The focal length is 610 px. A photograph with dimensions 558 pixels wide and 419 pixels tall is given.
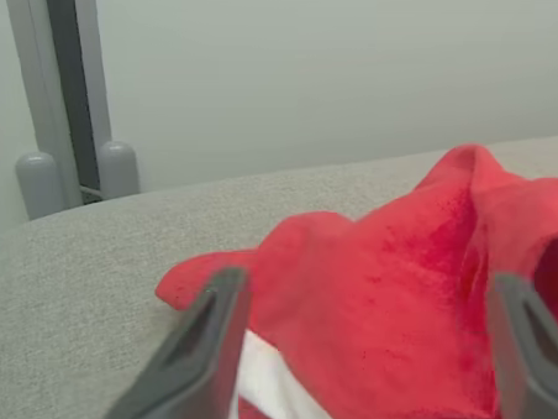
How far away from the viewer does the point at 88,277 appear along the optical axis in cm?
34.7

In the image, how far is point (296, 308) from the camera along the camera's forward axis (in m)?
0.194

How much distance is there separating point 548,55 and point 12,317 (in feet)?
2.614

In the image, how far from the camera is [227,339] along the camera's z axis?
0.303 feet

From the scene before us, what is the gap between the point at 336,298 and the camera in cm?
18.1

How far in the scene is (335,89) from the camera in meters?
0.772

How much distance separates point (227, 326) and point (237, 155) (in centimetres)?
69.3

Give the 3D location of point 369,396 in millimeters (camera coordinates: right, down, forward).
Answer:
(24, 50, 156)

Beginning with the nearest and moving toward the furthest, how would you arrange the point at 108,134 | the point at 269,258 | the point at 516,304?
the point at 516,304
the point at 269,258
the point at 108,134

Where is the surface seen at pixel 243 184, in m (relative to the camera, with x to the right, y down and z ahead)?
(-0.025, -0.017, 0.447)

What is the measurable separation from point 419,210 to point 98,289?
0.201 meters

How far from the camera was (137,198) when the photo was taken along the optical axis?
17.20 inches

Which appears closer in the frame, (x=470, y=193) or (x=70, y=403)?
(x=470, y=193)

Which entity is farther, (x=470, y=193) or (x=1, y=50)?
(x=1, y=50)

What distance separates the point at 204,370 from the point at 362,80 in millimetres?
725

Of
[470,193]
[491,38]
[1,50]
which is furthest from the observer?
[491,38]

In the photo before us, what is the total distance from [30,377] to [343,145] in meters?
0.592

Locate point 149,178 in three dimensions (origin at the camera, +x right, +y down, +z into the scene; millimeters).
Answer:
(-152, -35, 757)

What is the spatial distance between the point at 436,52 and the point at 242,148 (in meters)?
0.282

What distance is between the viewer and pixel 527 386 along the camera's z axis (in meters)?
0.078

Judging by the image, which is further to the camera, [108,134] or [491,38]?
[491,38]

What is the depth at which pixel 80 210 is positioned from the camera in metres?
0.425

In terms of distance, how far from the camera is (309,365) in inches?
6.91
